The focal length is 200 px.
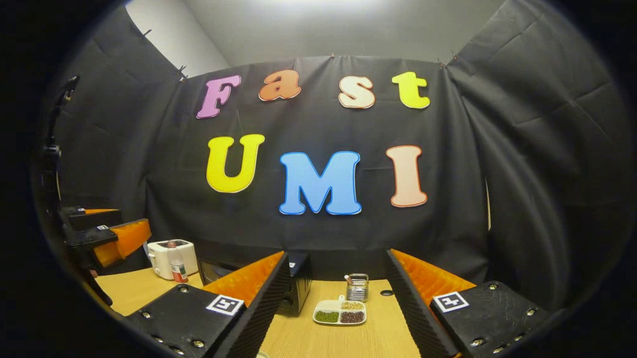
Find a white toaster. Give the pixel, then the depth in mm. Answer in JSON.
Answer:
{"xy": [187, 257], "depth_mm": 673}

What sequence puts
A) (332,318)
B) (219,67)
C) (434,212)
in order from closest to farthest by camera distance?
(332,318), (434,212), (219,67)

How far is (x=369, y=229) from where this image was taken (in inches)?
31.06

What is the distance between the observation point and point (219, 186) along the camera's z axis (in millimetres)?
891

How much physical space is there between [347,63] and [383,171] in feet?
2.554

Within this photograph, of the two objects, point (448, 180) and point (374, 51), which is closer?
point (448, 180)

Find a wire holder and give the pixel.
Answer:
(357, 285)

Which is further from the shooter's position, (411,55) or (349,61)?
(411,55)

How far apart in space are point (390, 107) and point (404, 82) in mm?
243

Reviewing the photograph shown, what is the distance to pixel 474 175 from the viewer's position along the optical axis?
0.734 meters

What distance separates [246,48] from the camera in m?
2.064

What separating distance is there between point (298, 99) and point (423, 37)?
7.349 ft

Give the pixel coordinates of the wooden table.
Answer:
(333, 352)

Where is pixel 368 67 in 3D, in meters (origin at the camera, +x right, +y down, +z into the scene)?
(0.282, -0.752, 0.974)

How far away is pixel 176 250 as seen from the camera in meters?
0.549

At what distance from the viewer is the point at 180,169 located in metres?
0.911

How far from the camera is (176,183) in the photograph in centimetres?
89.3

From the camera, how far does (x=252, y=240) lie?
2.742 ft

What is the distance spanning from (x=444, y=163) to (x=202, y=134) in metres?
1.284

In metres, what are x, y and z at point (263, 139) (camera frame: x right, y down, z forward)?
(-0.269, -0.217, 0.920)
